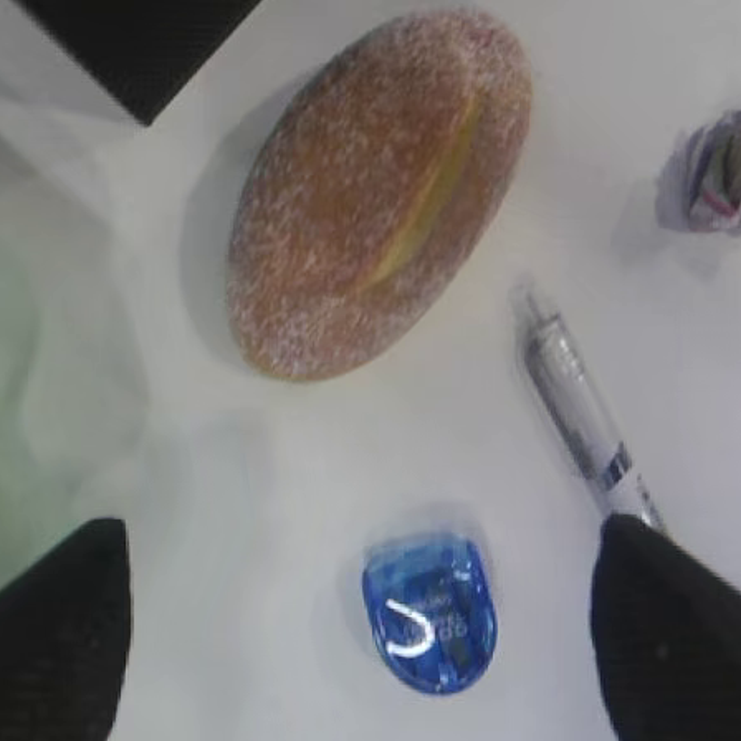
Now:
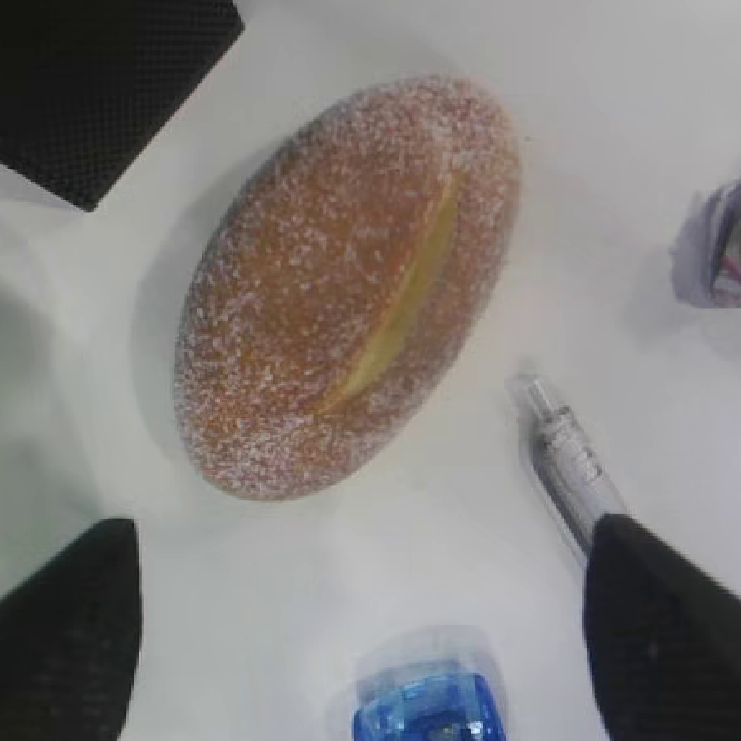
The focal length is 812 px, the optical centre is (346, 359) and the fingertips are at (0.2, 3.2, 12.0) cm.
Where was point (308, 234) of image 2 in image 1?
[352, 135]
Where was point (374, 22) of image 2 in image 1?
out of view
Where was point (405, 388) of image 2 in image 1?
[426, 274]
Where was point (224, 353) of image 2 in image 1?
[275, 237]
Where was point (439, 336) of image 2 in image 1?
[457, 229]
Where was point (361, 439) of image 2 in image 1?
[386, 319]
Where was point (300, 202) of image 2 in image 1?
[346, 107]
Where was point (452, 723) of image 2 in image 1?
[446, 577]
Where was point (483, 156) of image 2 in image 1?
[502, 79]
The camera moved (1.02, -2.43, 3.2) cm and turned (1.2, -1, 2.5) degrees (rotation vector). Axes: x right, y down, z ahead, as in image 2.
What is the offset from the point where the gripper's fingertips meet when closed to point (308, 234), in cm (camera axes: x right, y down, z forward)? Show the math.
Match in image 1: (352, 135)
Lens distortion: small
With the camera's turn undone = (352, 135) rotated by (-1.2, 1, -2.5) degrees = (357, 153)
Shift in y = 153 - 234 = -81 px
Pixels from centre = 153 - 359 = -206 px
Depth = (focal length * move down - pixels from centre * move ahead) / shift = (812 * (-2.43) - (-206) * 3.2) / (-81) = (-1973.16 - (-659.2)) / (-81) = -1313.96 / (-81) = 16.2 cm
Right of the camera = (x - centre x) * depth / focal length = (308 - 346) * 16.2 / 812 = -0.8 cm
Down from the camera = (y - centre y) * depth / focal length = (234 - 359) * 16.2 / 812 = -2.5 cm
Offset = (right, down, depth) - fingertips = (-0.8, -2.5, 16.2) - (0.2, 3.2, 12.0) = (-1.0, -5.7, 4.2) cm
Would closing now pinch that exact spot? no
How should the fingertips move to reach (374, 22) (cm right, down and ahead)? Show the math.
Match in image 1: out of view, so can't triangulate
Depth ~ 23.0 cm
Right of the camera = (x - centre x) * depth / focal length = (374 - 346) * 23.0 / 812 = 0.8 cm
Down from the camera = (y - centre y) * depth / focal length = (22 - 359) * 23.0 / 812 = -9.5 cm
Offset = (right, down, depth) - fingertips = (0.8, -9.5, 23.0) - (0.2, 3.2, 12.0) = (0.6, -12.7, 11.0) cm
Would closing now pinch that exact spot? no
